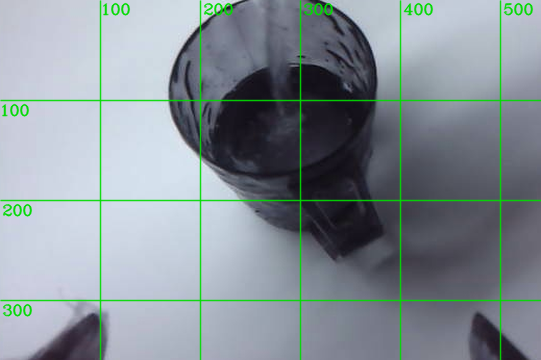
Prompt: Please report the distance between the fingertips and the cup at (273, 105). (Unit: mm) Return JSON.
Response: {"estimate_mm": 161}

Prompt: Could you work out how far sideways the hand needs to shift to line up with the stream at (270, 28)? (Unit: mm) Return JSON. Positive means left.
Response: {"left_mm": 17}

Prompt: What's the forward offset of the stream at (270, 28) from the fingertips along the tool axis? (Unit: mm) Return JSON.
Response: {"estimate_mm": 132}

